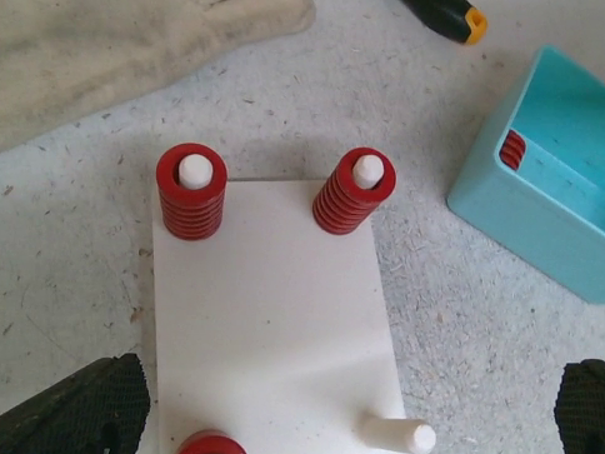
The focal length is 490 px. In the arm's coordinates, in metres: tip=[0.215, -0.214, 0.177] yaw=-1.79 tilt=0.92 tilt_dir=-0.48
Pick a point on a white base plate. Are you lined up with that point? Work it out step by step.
White base plate: pixel (275, 348)
Going straight down, the gripper lands at: (253, 416)
Offset right in the image ≈ 0.008 m
Offset up in the image ≈ 0.032 m
Image right, in the arm's axes = (cos(yaw), sin(yaw)) = (cos(-1.79), sin(-1.79)) = (-0.217, -0.976)
Image up, in the arm's axes = (-sin(yaw), cos(yaw)) = (0.976, -0.217)
Move = offset right × image right + offset up × image up = 0.008 × (-0.217, -0.976) + 0.032 × (0.976, -0.217) = (0.029, -0.015) m
New position = tip + move = (0.215, -0.214) + (0.029, -0.015) = (0.244, -0.229) m
Distance to move = √(0.029² + (-0.015)²) = 0.033 m
Lined up (within 0.02 m)? 0.033 ≥ 0.02, so no
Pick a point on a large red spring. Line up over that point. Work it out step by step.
Large red spring: pixel (191, 210)
Going straight down, the gripper lands at: (253, 416)
Offset right in the image ≈ -0.039 m
Offset up in the image ≈ 0.080 m
Image right, in the arm's axes = (cos(yaw), sin(yaw)) = (cos(-1.79), sin(-1.79)) = (-0.217, -0.976)
Image up, in the arm's axes = (-sin(yaw), cos(yaw)) = (0.976, -0.217)
Move = offset right × image right + offset up × image up = -0.039 × (-0.217, -0.976) + 0.080 × (0.976, -0.217) = (0.087, 0.021) m
New position = tip + move = (0.215, -0.214) + (0.087, 0.021) = (0.302, -0.193) m
Distance to move = √(0.087² + 0.021²) = 0.089 m
Lined up already (within 0.02 m)? 0.089 ≥ 0.02, so no
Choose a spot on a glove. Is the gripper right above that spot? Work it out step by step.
Glove: pixel (80, 13)
Going straight down, the gripper lands at: (253, 416)
Offset right in the image ≈ -0.117 m
Offset up in the image ≈ 0.208 m
Image right, in the arm's axes = (cos(yaw), sin(yaw)) = (cos(-1.79), sin(-1.79)) = (-0.217, -0.976)
Image up, in the arm's axes = (-sin(yaw), cos(yaw)) = (0.976, -0.217)
Move = offset right × image right + offset up × image up = -0.117 × (-0.217, -0.976) + 0.208 × (0.976, -0.217) = (0.228, 0.069) m
New position = tip + move = (0.215, -0.214) + (0.228, 0.069) = (0.443, -0.145) m
Distance to move = √(0.228² + 0.069²) = 0.238 m
Lined up (within 0.02 m)? 0.238 ≥ 0.02, so no
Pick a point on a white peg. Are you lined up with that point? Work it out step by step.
White peg: pixel (194, 166)
Going straight down, the gripper lands at: (253, 416)
Offset right in the image ≈ -0.040 m
Offset up in the image ≈ 0.093 m
Image right, in the arm's axes = (cos(yaw), sin(yaw)) = (cos(-1.79), sin(-1.79)) = (-0.217, -0.976)
Image up, in the arm's axes = (-sin(yaw), cos(yaw)) = (0.976, -0.217)
Move = offset right × image right + offset up × image up = -0.040 × (-0.217, -0.976) + 0.093 × (0.976, -0.217) = (0.099, 0.019) m
New position = tip + move = (0.215, -0.214) + (0.099, 0.019) = (0.314, -0.195) m
Distance to move = √(0.099² + 0.019²) = 0.101 m
Lined up (within 0.02 m)? 0.101 ≥ 0.02, so no
